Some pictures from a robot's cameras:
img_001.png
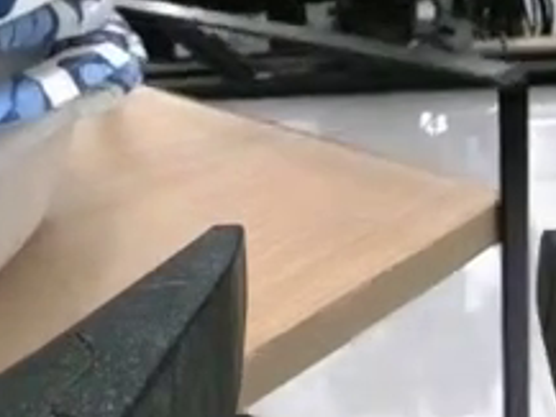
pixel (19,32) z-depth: 14.6 centimeters
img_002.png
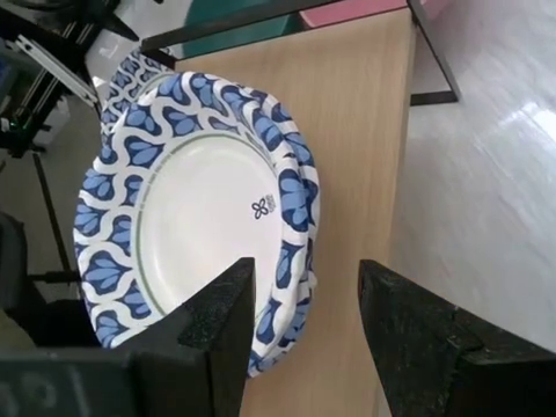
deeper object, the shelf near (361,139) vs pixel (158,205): Pixel (158,205)
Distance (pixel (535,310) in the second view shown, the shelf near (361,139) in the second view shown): 20.3 centimeters
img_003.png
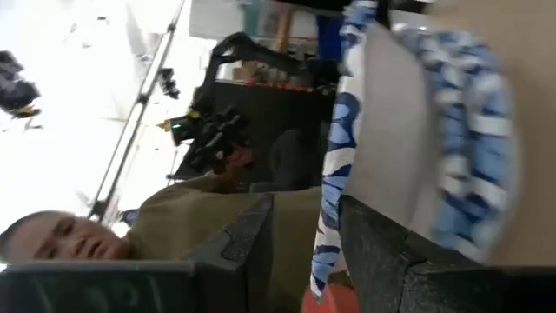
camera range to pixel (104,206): 268.5 centimeters
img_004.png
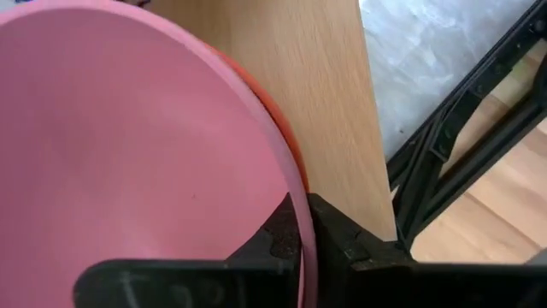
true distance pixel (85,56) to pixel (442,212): 33.6 centimeters
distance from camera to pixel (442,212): 29.8 centimeters
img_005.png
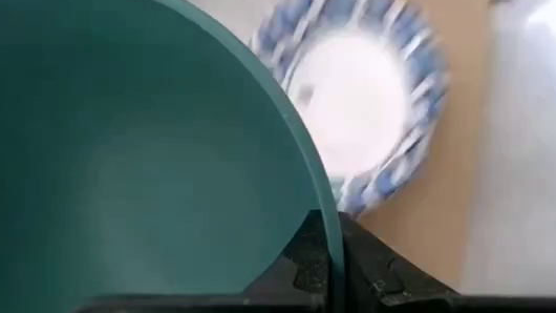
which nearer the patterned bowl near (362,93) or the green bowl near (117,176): The green bowl
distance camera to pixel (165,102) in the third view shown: 386.7 centimeters
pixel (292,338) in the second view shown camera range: 17.5 centimeters
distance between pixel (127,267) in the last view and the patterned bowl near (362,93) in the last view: 22.9 centimeters
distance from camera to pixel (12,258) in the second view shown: 123.8 centimeters
